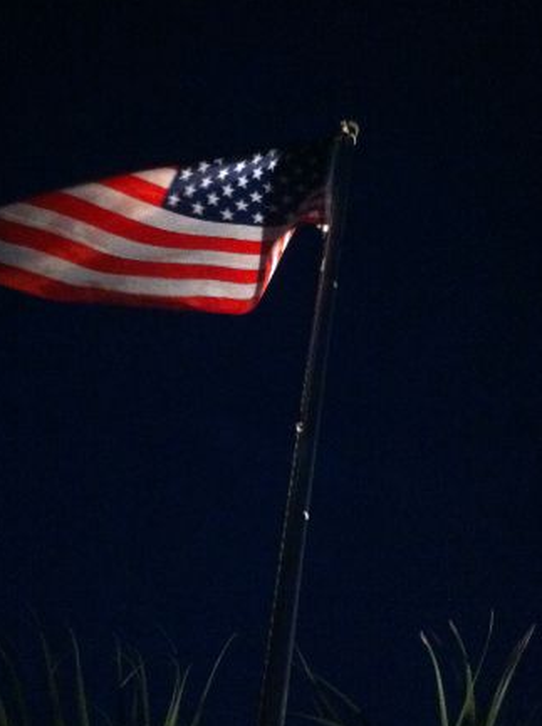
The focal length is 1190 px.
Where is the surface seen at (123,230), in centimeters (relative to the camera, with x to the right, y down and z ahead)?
(-55, -49, 441)

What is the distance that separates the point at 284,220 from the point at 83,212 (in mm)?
751

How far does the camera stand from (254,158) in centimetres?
450

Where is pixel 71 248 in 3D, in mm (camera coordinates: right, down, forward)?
(-731, -419, 4336)

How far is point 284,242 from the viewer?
463 cm

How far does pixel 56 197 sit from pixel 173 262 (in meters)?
0.49

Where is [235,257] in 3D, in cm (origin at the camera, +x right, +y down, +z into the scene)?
(-13, -40, 448)

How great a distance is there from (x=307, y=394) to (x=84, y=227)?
3.40 ft

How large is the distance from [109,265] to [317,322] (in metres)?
0.81

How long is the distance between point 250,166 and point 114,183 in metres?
0.51

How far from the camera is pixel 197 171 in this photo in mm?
4469

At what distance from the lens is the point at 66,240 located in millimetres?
4337

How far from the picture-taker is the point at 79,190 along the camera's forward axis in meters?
4.39

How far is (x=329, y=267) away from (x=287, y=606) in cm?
123

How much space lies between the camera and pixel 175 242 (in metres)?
4.45

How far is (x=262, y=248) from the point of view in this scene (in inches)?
177

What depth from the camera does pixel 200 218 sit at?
14.7ft

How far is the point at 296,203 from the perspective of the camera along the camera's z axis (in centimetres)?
448
